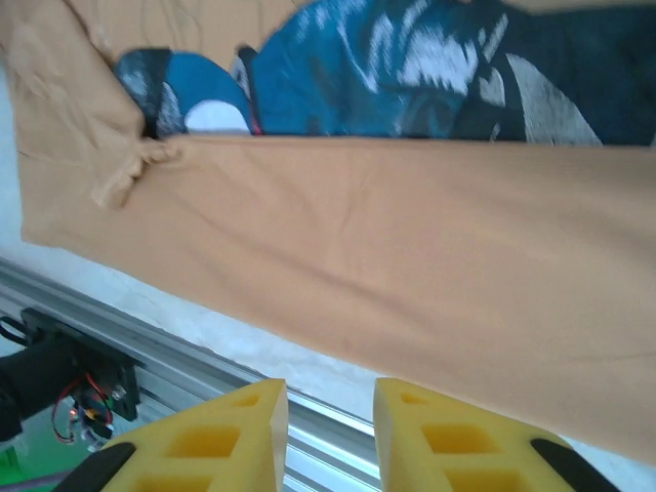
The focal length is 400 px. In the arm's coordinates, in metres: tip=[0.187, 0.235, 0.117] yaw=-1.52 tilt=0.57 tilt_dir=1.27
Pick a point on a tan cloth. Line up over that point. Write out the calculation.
Tan cloth: pixel (479, 272)
Going straight down, the gripper lands at: (450, 269)
Error right in the image ≈ 0.012 m
Error up in the image ≈ 0.001 m
Image right, in the arm's axes = (cos(yaw), sin(yaw)) = (cos(-1.52), sin(-1.52)) = (0.051, -0.999)
Image up, in the arm's axes = (-sin(yaw), cos(yaw)) = (0.999, 0.051)
Move = error right × image right + error up × image up = 0.012 × (0.051, -0.999) + 0.001 × (0.999, 0.051) = (0.002, -0.012) m
Goal = tip + move = (0.187, 0.235) + (0.002, -0.012) = (0.189, 0.223) m
Length of the move = √(0.002² + (-0.012)²) = 0.012 m
Already lined up (within 0.02 m)? 0.012 < 0.02, so yes
